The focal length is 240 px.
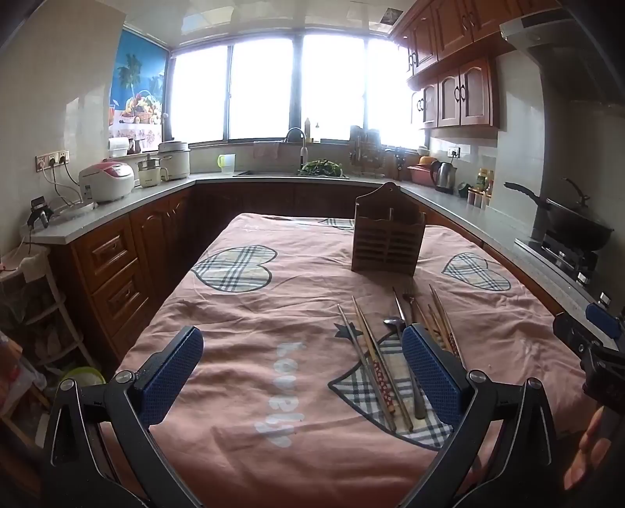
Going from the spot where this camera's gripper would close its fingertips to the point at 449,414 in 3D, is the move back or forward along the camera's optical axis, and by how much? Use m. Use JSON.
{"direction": "back", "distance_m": 0.075}

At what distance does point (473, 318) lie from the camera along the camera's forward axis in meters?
0.326

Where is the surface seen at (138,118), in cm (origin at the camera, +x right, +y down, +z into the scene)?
(-142.4, -120.6, 149.2)

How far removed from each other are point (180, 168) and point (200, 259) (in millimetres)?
1391

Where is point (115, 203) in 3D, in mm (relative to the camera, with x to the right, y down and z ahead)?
(-928, -265, 921)

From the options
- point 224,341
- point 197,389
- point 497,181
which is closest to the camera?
point 197,389

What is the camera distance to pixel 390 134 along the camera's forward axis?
6.497ft

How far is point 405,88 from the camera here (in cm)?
163.7

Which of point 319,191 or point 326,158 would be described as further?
point 326,158

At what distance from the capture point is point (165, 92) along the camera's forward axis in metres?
1.765

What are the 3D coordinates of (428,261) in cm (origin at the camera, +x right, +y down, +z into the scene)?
(31.9, 1.3, 54.3)

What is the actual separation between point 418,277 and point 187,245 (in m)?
1.469

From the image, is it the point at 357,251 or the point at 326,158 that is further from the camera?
the point at 326,158

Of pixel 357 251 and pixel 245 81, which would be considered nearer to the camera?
pixel 357 251

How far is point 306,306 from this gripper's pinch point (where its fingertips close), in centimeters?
24.4

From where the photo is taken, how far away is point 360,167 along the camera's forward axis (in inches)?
70.79

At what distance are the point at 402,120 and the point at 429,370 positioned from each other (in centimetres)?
242.9

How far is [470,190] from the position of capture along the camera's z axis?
111.6cm

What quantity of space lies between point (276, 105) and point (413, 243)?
209.1cm

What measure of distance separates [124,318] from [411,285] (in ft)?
3.777

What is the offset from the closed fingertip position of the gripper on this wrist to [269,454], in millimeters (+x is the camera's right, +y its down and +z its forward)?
(-27, 138, 27)

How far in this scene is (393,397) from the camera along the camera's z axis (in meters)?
0.221

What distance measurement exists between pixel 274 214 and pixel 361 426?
150.3 cm

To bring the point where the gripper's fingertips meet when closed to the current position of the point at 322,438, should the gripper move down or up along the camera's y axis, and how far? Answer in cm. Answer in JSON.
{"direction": "down", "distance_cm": 13.3}

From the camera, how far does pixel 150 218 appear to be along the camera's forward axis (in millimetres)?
1069

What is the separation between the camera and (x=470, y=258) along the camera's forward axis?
1.782 ft

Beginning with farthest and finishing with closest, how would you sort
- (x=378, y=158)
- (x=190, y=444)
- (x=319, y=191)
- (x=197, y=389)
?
(x=378, y=158), (x=319, y=191), (x=197, y=389), (x=190, y=444)
